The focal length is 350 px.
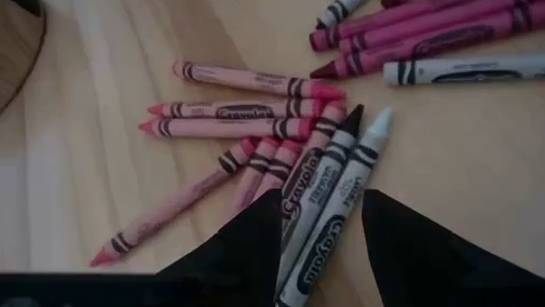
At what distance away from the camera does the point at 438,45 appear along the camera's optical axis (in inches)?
5.02

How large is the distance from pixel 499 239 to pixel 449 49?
2.79 inches

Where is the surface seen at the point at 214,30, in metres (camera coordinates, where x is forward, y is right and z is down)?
(0.188, -0.031, -0.066)

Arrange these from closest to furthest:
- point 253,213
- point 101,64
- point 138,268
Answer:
point 253,213, point 138,268, point 101,64

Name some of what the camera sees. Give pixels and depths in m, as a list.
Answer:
- dark crayon [318,169]: 0.131 m
- white-grey crayon [352,182]: 0.126 m

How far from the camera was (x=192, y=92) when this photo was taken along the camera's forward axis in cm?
17.9

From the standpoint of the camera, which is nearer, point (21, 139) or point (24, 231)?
point (24, 231)

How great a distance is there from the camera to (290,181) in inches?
5.30

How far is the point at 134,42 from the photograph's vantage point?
213 millimetres

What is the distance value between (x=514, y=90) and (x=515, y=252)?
0.06m

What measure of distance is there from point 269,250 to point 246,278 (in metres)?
0.02

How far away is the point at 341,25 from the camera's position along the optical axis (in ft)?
0.48

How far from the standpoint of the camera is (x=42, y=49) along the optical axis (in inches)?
9.97

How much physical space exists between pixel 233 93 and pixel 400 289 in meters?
0.12

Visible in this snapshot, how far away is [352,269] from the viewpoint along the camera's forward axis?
11.9 cm

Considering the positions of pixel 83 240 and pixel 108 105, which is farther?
pixel 108 105

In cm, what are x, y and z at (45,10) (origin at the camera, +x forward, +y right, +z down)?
(27.1, -17.1, -10.8)

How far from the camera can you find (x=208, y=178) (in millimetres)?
154
